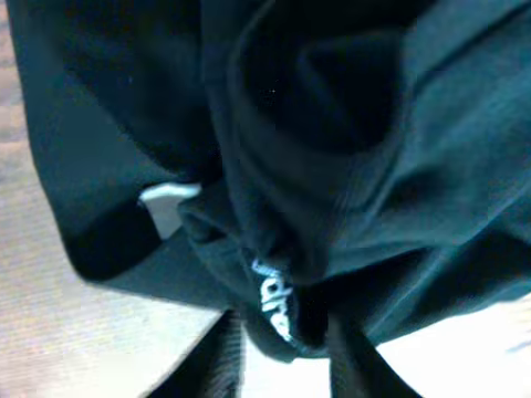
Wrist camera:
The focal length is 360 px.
Input: Which direction along each gripper axis, and how far, to get the fingertips on the small white tag @ (167, 194) in cm?
Output: Left 4.6 centimetres; up 0.7 centimetres; forward 6.7 centimetres
